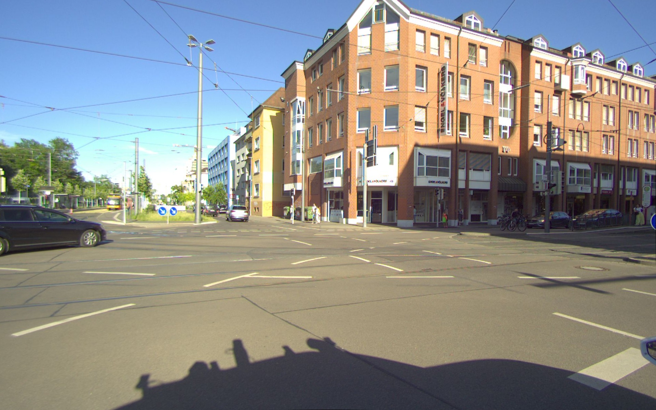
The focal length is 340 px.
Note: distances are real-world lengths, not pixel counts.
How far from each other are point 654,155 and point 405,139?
3903 cm

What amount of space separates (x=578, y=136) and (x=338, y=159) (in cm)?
2772

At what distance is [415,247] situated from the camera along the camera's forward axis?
11497 millimetres

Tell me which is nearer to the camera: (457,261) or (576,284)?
(576,284)

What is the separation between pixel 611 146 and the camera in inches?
1559

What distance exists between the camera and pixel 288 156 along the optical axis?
39.3 meters

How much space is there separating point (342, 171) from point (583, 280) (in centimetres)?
2417

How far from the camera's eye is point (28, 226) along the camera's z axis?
33.4 feet

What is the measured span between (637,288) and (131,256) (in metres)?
11.6

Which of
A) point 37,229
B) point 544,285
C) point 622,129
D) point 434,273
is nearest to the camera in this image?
point 544,285

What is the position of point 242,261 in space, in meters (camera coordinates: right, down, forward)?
(-2.29, 1.36, 8.78)

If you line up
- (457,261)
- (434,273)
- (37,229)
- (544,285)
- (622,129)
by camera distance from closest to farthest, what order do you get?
(544,285)
(434,273)
(457,261)
(37,229)
(622,129)

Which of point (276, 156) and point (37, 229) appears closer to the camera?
point (37, 229)

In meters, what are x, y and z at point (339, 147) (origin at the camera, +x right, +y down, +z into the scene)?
(0.79, -5.36, 31.22)

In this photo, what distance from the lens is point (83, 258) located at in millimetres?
9179

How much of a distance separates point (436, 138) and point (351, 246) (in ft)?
68.4

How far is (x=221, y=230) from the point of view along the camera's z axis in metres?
17.8

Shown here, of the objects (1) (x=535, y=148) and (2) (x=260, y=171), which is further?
(2) (x=260, y=171)

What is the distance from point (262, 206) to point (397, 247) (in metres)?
37.7

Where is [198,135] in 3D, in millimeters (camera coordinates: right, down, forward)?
(-10838, -5714, 27606)

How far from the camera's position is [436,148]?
95.5ft

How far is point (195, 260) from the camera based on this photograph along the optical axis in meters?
8.90

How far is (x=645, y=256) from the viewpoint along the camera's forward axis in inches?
369
